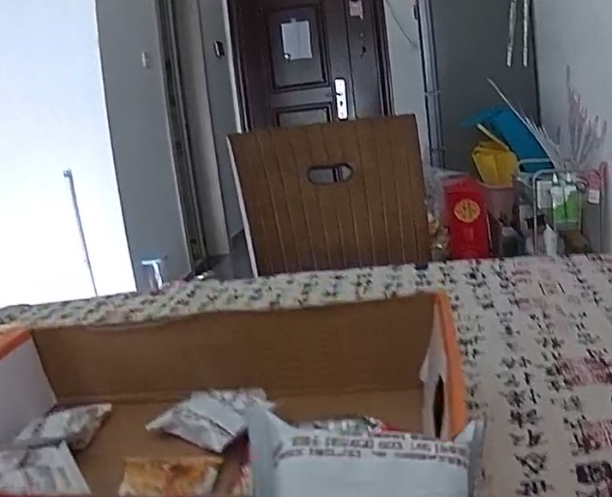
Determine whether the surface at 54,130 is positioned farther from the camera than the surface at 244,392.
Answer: yes
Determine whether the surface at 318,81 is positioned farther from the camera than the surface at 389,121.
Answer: yes
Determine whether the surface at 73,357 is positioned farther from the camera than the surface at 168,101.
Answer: no
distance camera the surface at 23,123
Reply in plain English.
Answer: The camera is separated from the surface at 23,123 by 2.85m.
